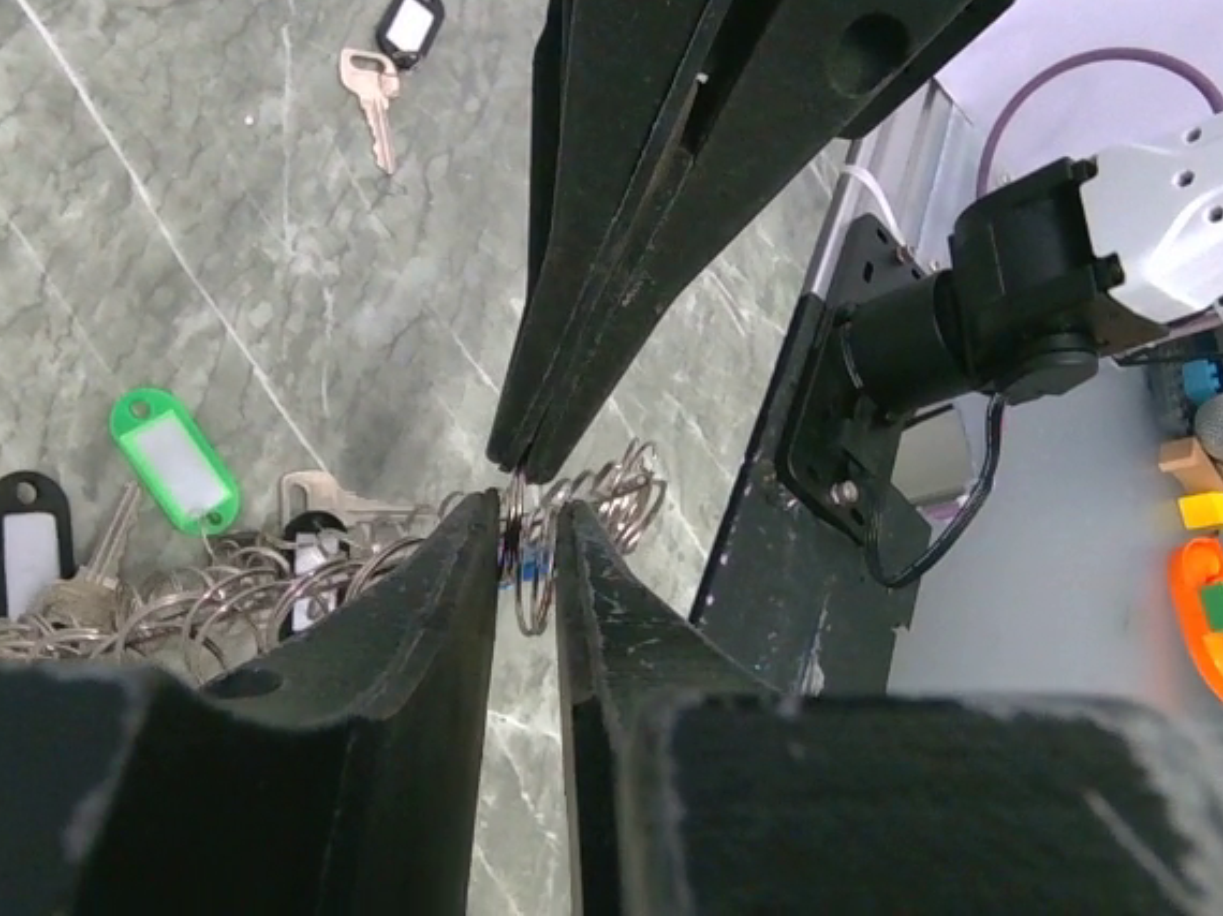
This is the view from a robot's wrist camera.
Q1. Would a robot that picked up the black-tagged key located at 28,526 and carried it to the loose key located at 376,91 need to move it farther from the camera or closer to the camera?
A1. Farther

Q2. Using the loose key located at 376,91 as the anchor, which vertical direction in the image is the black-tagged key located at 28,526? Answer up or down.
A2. Down

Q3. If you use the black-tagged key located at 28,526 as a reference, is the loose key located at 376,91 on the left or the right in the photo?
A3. Right

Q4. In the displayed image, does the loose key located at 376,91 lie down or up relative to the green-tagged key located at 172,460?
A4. Up

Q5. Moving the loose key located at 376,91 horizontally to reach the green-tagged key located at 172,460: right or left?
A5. Left

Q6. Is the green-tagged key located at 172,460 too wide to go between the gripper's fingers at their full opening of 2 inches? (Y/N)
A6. N

